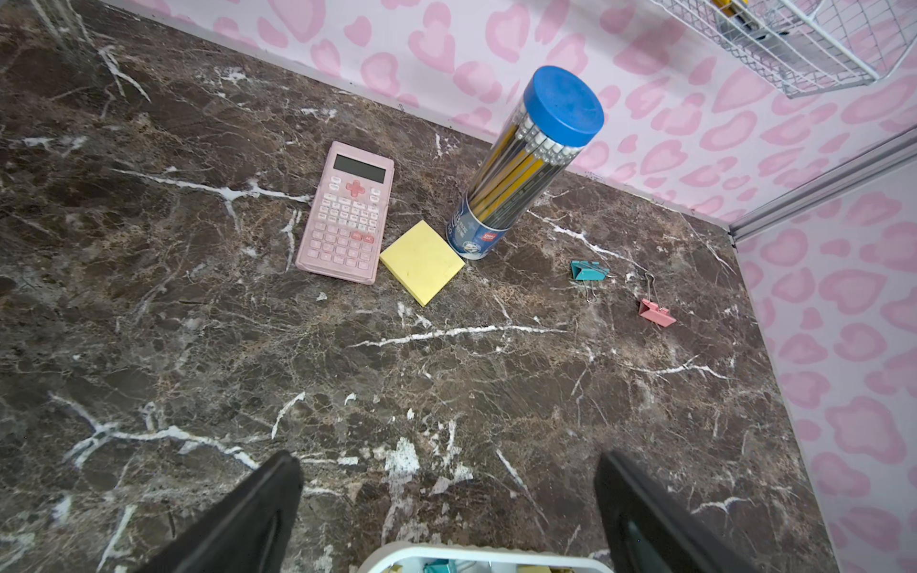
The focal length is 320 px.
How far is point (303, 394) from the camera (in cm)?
30.0
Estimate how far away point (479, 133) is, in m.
0.516
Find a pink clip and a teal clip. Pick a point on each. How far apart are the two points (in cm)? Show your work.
Pink clip: pixel (656, 312), depth ≈ 47.8 cm
Teal clip: pixel (588, 270), depth ≈ 45.8 cm
Offset in the image plane ≈ 12.4 cm
Depth offset = 47.8 - 45.8 = 2.0 cm
Total distance = √(offset in the image plane² + depth offset²) = √(12.4² + 2.0²) = 12.6 cm
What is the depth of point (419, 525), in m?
0.294
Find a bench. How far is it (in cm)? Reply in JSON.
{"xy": [347, 396], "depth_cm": 31.2}
